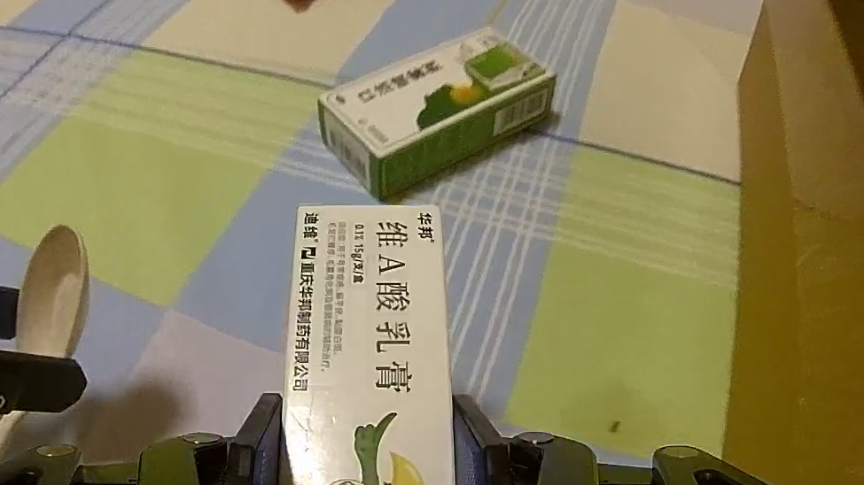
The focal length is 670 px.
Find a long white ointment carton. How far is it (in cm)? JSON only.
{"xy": [371, 392], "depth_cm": 13.3}
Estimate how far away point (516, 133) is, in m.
0.345
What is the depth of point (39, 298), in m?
0.204
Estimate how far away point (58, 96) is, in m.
0.389
